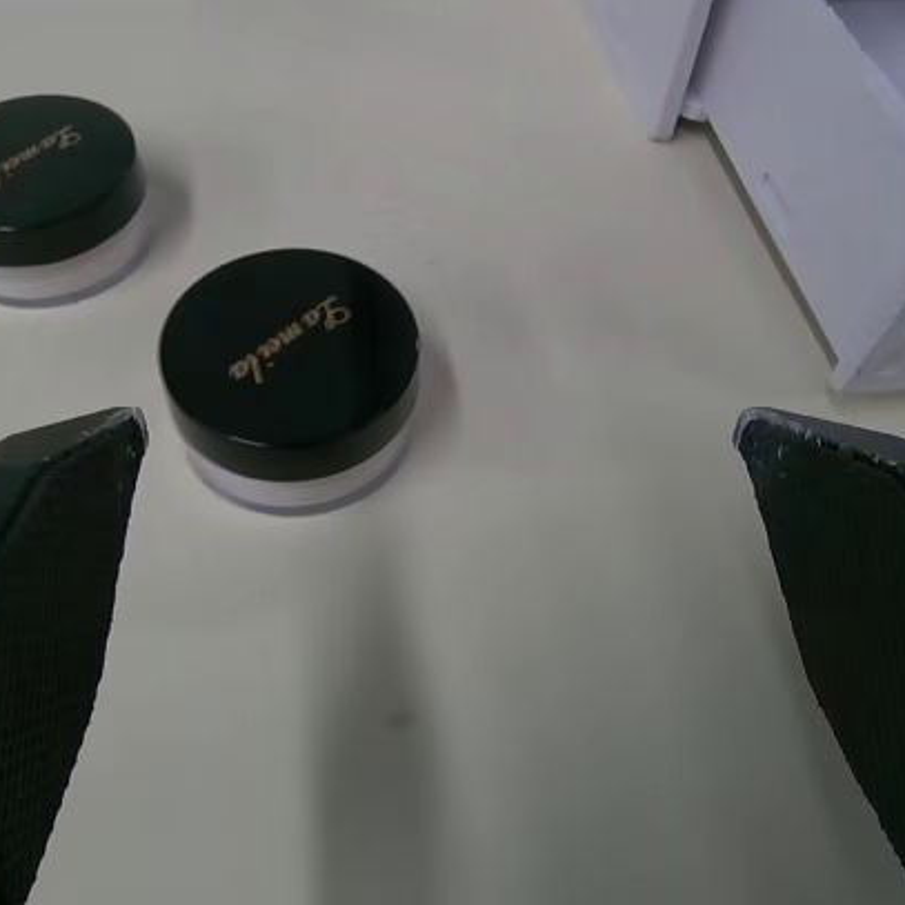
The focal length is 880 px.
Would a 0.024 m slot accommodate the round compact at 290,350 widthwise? No.
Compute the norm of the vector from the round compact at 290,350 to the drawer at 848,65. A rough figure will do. 0.14 m.
